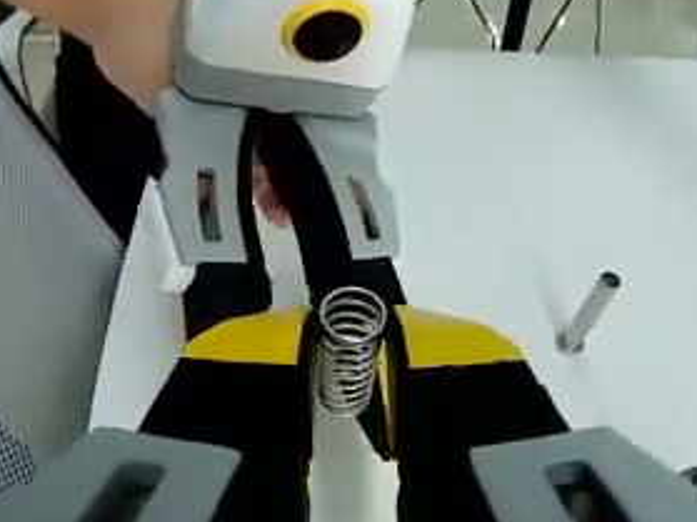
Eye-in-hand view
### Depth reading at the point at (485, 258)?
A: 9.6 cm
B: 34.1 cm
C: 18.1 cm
B

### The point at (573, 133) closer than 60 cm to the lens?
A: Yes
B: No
A

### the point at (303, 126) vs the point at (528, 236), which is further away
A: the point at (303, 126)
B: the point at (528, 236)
B

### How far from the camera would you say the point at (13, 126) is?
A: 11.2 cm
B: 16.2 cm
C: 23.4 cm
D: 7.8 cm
C

